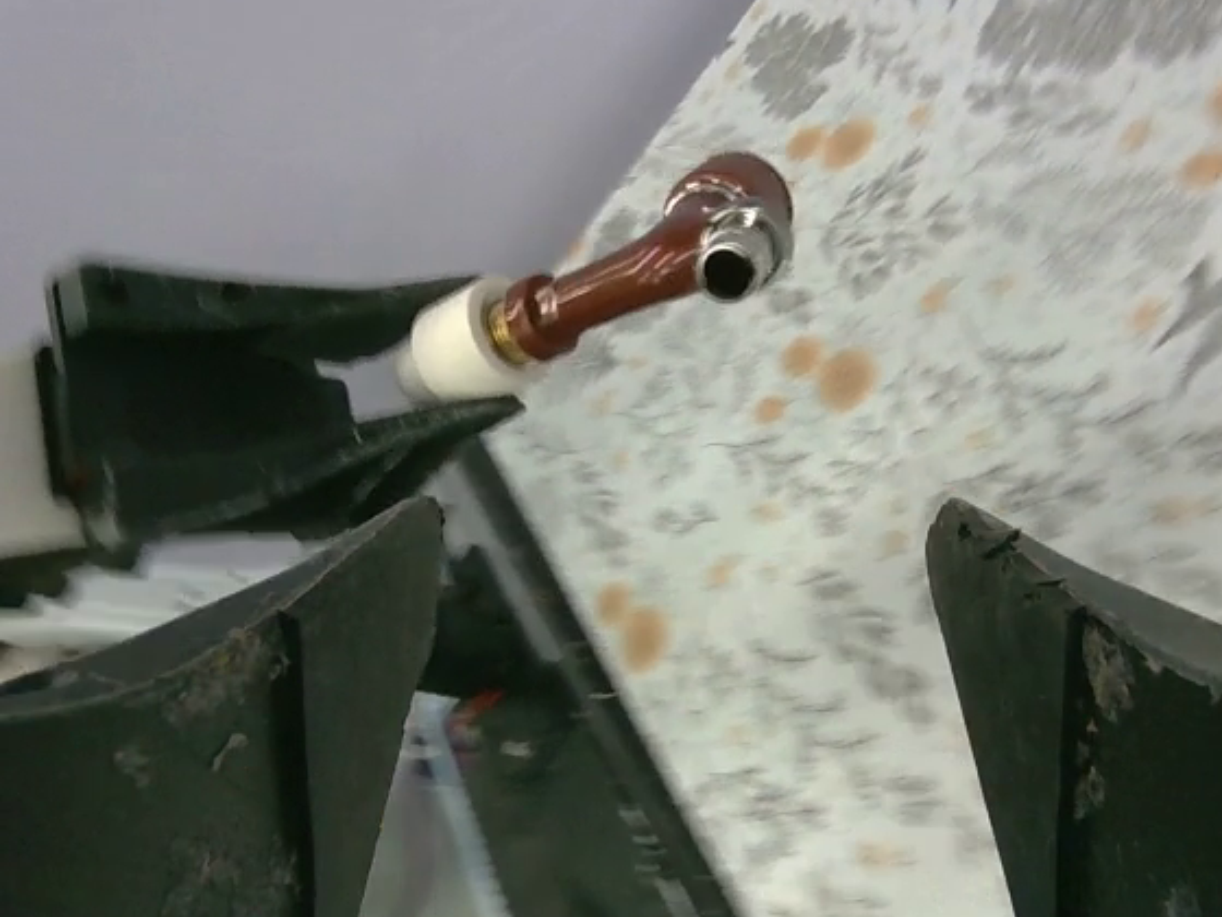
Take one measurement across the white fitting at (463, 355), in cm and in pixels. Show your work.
Real span ~ 3.3 cm
Edge pixels: (442, 300), (479, 396)
Span in pixels = sqrt((479 - 442)**2 + (396 - 300)**2) = 103 px
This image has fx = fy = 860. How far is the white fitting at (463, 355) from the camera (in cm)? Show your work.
Depth = focal length * real span / span in pixels = 860 * 3.3 / 103 = 27.6 cm
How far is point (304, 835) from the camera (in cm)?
9.8
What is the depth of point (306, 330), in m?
0.279
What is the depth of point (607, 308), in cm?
25.9
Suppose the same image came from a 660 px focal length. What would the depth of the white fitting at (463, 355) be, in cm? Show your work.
Depth = focal length * real span / span in pixels = 660 * 3.3 / 103 = 21.1 cm
